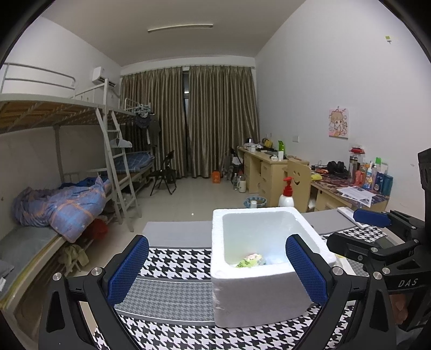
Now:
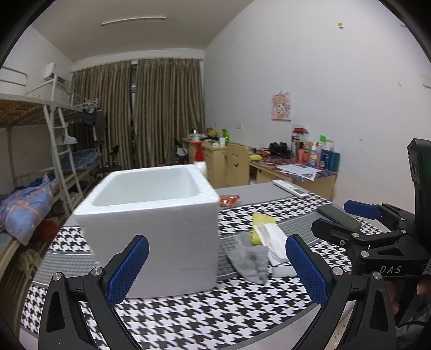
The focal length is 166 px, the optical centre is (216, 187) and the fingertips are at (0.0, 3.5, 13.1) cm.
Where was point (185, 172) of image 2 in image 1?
[288, 215]
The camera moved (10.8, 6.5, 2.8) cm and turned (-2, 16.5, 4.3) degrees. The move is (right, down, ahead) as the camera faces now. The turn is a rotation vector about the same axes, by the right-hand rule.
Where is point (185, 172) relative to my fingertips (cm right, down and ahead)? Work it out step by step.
Match in image 1: (288, 215)
Lens distortion: too large to triangulate
Estimated depth ≈ 31.4 cm
Right of the camera = (x - centre x) · depth / focal length = (185 - 216) · 31.4 / 166 = -5.9 cm
Down from the camera = (y - centre y) · depth / focal length = (172 - 187) · 31.4 / 166 = -2.8 cm
From the fingertips = (right, down, depth) - fingertips = (-5.9, -2.8, 31.4) - (0.0, 3.5, 13.1) = (-5.9, -6.3, 18.3) cm
Between the fingers? no
